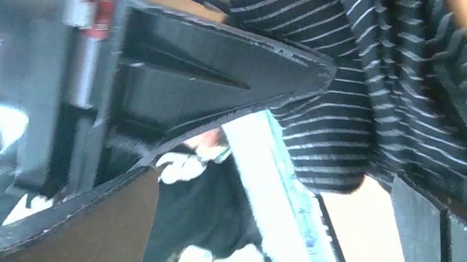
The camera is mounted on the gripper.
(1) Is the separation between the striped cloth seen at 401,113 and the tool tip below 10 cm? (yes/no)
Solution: yes
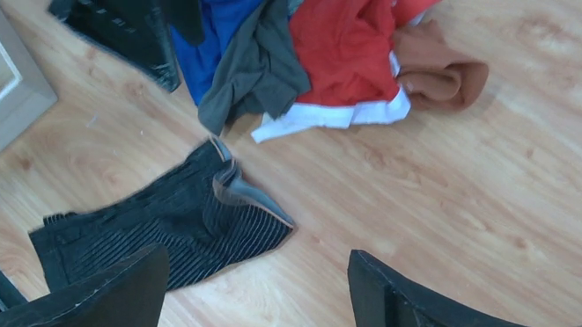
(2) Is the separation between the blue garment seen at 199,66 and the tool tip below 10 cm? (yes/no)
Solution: no
